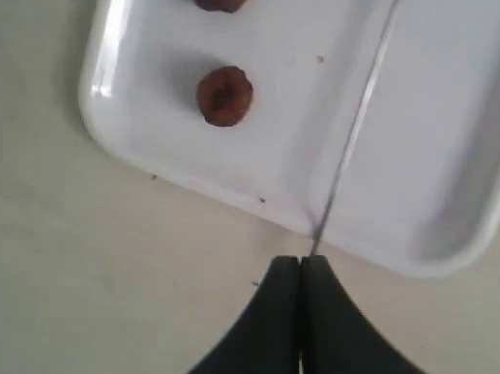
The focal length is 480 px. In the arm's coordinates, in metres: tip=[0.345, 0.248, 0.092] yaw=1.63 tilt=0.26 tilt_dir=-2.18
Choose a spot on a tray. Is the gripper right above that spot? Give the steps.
Tray: pixel (452, 91)
Spot straight below the gripper: (341, 188)
Error right in the picture ≈ 0.046 m
Error up in the picture ≈ 0.046 m
Picture right, in the arm's axes = (cos(yaw), sin(yaw)) = (cos(1.63), sin(1.63)) = (-0.059, 0.998)
Picture up, in the arm's axes = (-sin(yaw), cos(yaw)) = (-0.998, -0.059)
Move = error right * picture right + error up * picture up = 0.046 * (-0.059, 0.998) + 0.046 * (-0.998, -0.059) = (-0.049, 0.043) m
Target = tip + move = (0.345, 0.248) + (-0.049, 0.043) = (0.296, 0.291) m
Length of the move = sqrt((-0.049)^2 + 0.043^2) = 0.065 m
Lined up (within 0.02 m)? 0.065 >= 0.02, so no
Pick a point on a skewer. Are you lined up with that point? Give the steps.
Skewer: pixel (360, 110)
Spot straight below the gripper: (341, 188)
Error right in the picture ≈ 0.007 m
Error up in the picture ≈ 0.037 m
Picture right, in the arm's axes = (cos(yaw), sin(yaw)) = (cos(1.63), sin(1.63)) = (-0.059, 0.998)
Picture up, in the arm's axes = (-sin(yaw), cos(yaw)) = (-0.998, -0.059)
Move = error right * picture right + error up * picture up = 0.007 * (-0.059, 0.998) + 0.037 * (-0.998, -0.059) = (-0.037, 0.005) m
Target = tip + move = (0.345, 0.248) + (-0.037, 0.005) = (0.308, 0.253) m
Length of the move = sqrt((-0.037)^2 + 0.005^2) = 0.037 m
Lined up (within 0.02 m)? 0.037 >= 0.02, so no
